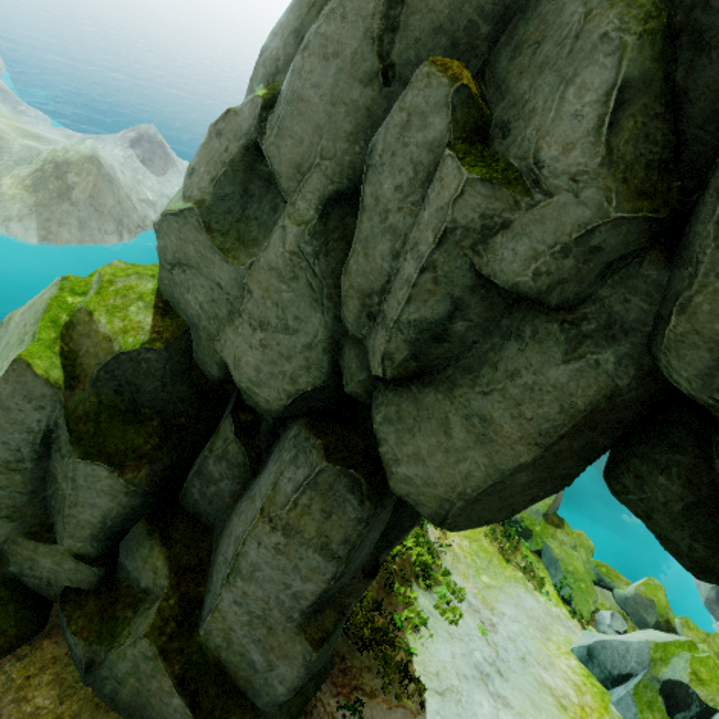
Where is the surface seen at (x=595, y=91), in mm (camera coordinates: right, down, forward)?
(1932, -2204, 3826)

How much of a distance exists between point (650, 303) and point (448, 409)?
2.55m

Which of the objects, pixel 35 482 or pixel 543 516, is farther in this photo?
pixel 543 516

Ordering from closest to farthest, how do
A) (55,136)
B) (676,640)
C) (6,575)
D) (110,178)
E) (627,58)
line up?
1. (627,58)
2. (6,575)
3. (676,640)
4. (110,178)
5. (55,136)

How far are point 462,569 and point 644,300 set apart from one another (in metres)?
17.5

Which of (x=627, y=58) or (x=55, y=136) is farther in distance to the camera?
(x=55, y=136)

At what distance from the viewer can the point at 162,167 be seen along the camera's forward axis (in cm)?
4720

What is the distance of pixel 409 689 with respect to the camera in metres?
12.5

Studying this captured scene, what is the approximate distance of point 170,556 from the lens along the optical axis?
10.3m

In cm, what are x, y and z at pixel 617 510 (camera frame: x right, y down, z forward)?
(2361, 1355, 4669)

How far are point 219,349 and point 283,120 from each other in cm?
410

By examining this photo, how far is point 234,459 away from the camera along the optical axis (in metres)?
10.0

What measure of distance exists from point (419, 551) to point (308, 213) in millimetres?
13408

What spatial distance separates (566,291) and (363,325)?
2.65m

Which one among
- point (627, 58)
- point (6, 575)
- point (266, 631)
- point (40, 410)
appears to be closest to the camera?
point (627, 58)

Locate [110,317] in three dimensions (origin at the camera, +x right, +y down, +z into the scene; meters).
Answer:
(-4.76, -0.84, 9.27)

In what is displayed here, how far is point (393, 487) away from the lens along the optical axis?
287 inches

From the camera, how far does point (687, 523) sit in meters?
5.09

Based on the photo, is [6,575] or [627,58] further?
[6,575]

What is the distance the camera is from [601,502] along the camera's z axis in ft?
154

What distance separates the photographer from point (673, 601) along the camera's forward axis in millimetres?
38562

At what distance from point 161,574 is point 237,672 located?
2.36m

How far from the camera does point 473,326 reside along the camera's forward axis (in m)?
5.37
